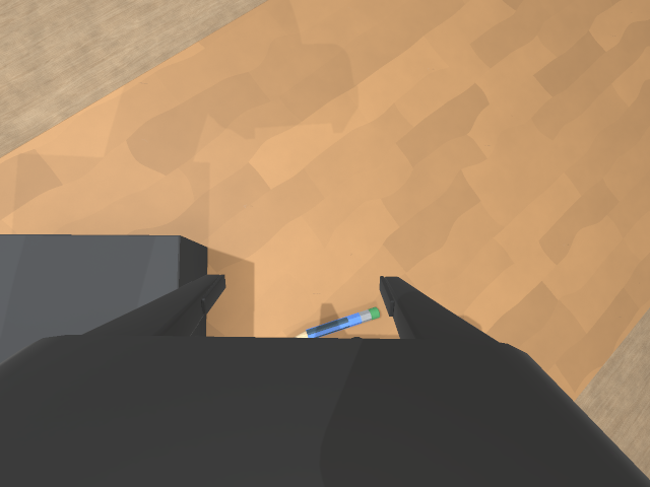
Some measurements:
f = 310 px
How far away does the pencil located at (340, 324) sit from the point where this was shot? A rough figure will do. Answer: 29 centimeters
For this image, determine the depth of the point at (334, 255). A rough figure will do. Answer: 31 centimeters
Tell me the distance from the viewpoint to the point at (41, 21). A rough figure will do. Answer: 104 centimeters
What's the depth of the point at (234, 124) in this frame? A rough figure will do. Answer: 30 centimeters
